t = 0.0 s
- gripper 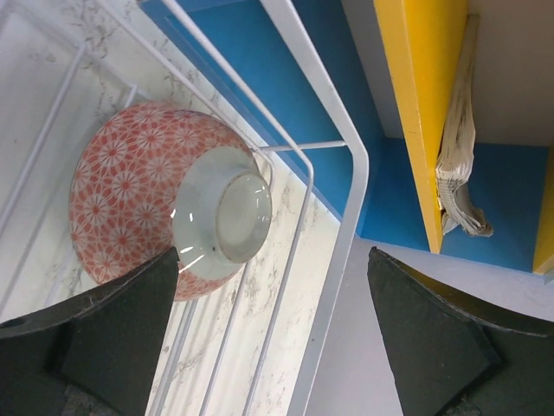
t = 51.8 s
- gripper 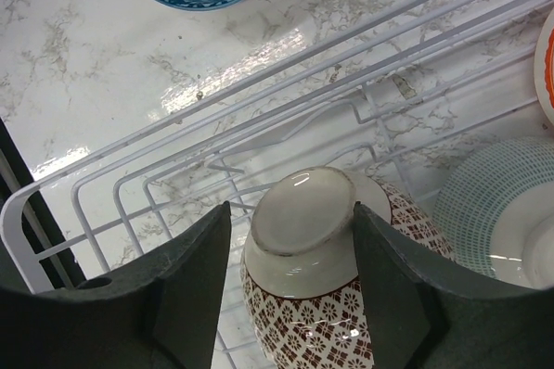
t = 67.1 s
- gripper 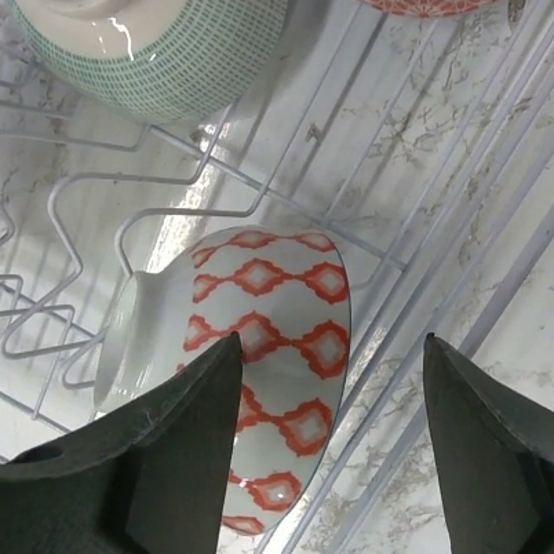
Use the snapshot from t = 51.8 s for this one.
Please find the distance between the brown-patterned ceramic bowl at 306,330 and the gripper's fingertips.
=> The brown-patterned ceramic bowl at 306,330 is 4.9 cm away.
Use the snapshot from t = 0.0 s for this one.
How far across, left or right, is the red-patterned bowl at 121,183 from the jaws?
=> About 6.7 cm to the left, I think.
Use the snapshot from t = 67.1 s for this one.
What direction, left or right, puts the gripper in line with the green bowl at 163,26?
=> Left, as far as I can tell.
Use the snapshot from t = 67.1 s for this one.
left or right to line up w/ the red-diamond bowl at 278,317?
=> Left, I think.
